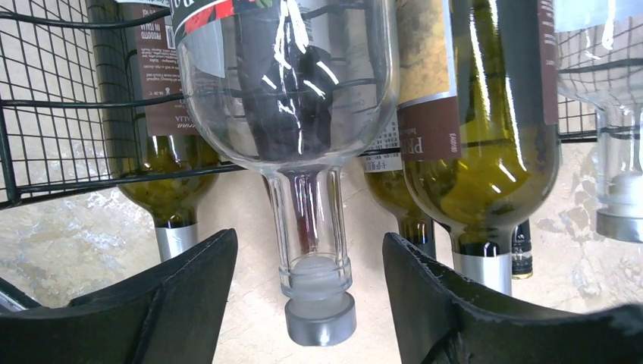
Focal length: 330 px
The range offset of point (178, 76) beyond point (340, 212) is 5.7 centimetres.
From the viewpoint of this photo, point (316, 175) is 13.4 centimetres away.
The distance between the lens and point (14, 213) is 26.8 centimetres.
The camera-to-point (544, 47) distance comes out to 13.7 centimetres.
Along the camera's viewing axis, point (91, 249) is 28.0 centimetres out.
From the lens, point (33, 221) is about 27.1 centimetres away.
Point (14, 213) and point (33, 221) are 1.5 centimetres apart.
